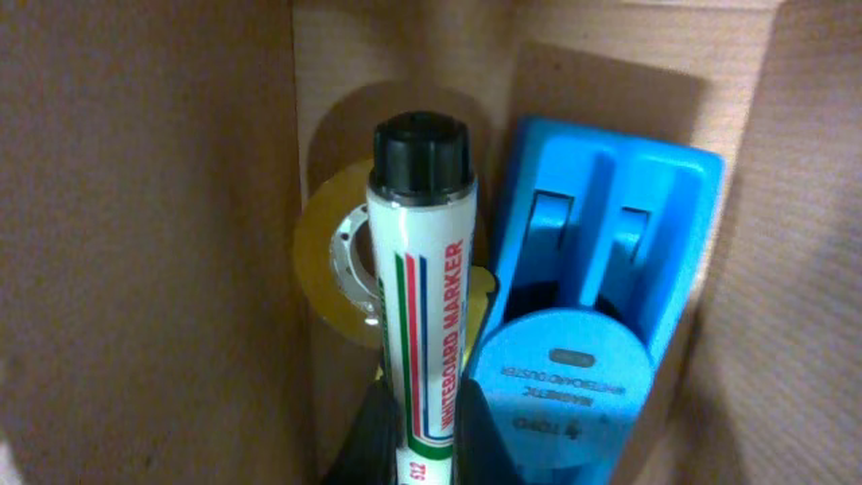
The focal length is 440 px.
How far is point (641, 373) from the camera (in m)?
0.118
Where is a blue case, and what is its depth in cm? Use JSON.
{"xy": [612, 193], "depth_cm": 11.0}
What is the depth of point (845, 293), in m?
0.096
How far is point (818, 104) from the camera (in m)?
0.105
